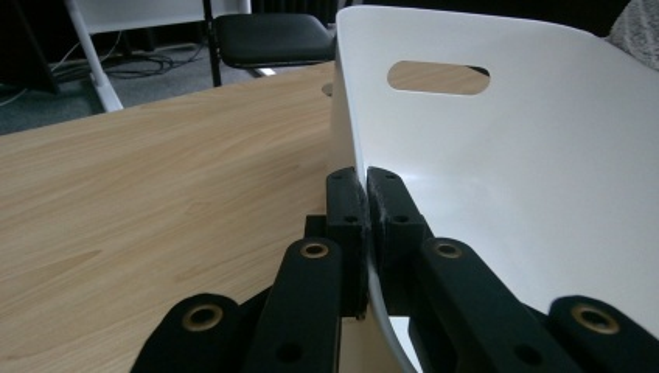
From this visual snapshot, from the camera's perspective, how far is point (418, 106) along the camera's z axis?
27.6 centimetres

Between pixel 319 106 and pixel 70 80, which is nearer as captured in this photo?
pixel 319 106

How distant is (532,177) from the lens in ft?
0.896

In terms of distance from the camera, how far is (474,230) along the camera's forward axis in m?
0.275

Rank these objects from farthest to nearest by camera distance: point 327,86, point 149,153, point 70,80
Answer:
point 70,80
point 327,86
point 149,153

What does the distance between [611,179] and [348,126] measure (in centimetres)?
19.2

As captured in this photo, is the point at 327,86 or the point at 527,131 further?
the point at 327,86

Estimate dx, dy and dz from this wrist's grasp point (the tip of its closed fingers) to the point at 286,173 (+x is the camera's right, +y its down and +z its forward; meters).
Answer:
(-0.050, -0.021, 0.209)

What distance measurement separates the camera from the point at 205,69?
181.9cm

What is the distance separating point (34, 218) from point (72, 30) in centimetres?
175.0

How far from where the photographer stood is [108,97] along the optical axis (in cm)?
146.6

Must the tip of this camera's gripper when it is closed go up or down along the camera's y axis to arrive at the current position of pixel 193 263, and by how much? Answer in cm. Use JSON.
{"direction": "down", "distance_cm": 4.7}

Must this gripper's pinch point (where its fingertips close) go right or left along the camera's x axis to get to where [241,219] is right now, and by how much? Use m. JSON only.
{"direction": "left", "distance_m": 0.081}

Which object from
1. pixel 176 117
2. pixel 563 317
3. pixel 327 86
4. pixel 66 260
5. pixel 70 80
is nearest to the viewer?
pixel 563 317

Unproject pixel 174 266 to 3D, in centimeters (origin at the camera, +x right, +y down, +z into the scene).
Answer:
(-10.9, 5.6, 23.8)

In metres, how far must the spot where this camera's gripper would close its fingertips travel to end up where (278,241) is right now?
0.159

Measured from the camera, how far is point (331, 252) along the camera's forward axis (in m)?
0.071

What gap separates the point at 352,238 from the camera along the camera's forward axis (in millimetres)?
78

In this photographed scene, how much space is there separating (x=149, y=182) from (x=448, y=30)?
27.3 centimetres

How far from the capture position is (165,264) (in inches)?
9.37

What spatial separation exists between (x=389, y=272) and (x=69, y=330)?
21.9 centimetres

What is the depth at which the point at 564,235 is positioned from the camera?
0.243 meters

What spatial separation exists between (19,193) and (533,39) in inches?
16.66

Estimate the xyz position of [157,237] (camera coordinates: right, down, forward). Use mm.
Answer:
(-131, 38, 256)

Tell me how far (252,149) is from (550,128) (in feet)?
0.870

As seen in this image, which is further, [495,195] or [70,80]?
[70,80]

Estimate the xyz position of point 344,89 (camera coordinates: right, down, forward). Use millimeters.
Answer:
(7, -48, 166)
